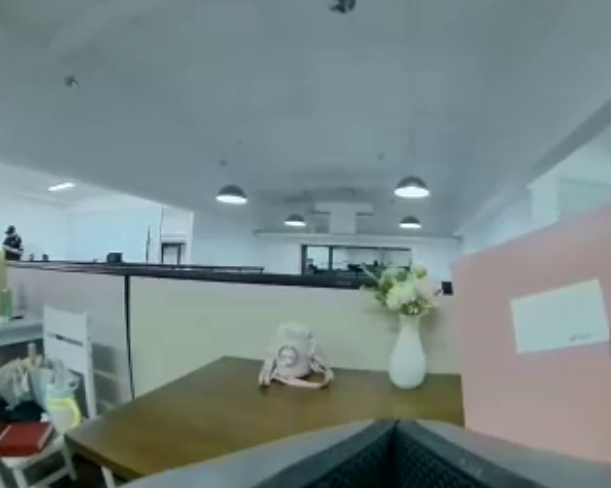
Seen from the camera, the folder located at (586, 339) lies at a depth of 0.16 m.
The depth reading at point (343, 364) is 0.87 m.
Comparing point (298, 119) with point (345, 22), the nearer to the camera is point (345, 22).
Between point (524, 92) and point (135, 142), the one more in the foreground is point (524, 92).
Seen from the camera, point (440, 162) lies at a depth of 4.91 m.
